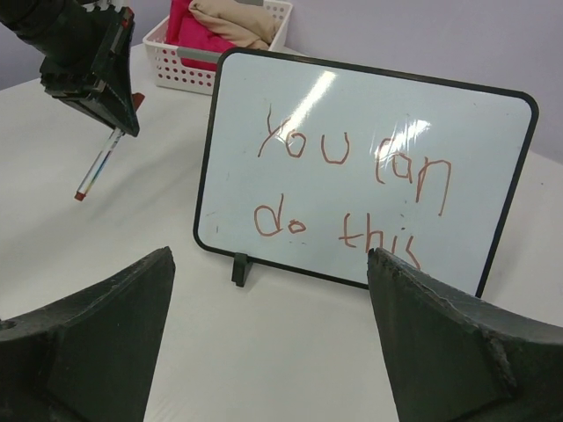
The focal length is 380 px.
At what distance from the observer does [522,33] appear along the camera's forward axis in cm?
57.7

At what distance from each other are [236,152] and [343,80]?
125 millimetres

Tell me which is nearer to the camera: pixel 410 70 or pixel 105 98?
pixel 105 98

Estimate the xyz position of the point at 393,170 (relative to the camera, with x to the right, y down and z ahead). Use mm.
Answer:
(106, -38, 362)

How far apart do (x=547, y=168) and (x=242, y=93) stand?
51.7cm

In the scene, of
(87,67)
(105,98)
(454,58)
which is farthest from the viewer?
(454,58)

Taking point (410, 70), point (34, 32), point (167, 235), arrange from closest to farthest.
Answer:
point (34, 32), point (167, 235), point (410, 70)

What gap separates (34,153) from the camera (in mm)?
523

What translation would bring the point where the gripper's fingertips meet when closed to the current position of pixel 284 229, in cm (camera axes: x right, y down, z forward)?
(0.8, 0.2, 24.1)

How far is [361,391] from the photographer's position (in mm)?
342

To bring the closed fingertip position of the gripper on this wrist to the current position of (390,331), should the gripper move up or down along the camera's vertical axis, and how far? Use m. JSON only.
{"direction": "down", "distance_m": 0.021}

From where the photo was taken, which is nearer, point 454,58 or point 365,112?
point 365,112

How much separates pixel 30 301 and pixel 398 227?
37.1cm

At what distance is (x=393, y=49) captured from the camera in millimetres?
706

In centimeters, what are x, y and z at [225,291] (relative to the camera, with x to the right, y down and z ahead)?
(-5.9, 8.5, 40.0)

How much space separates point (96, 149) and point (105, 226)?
0.497 ft

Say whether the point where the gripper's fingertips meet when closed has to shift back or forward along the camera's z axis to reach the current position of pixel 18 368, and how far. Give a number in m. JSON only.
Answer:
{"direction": "back", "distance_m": 0.092}

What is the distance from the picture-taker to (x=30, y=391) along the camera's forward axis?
6.1 cm

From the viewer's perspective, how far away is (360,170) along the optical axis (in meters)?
0.367

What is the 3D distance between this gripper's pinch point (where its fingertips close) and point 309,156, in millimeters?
237

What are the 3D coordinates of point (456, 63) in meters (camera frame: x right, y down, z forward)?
(0.299, -0.252, 0.653)

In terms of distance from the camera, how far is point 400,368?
0.367ft

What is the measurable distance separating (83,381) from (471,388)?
0.253 feet

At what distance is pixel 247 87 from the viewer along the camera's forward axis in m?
0.372

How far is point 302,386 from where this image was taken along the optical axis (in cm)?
34.0

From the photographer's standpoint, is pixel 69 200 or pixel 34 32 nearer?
pixel 34 32

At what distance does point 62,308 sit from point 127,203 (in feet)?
1.358
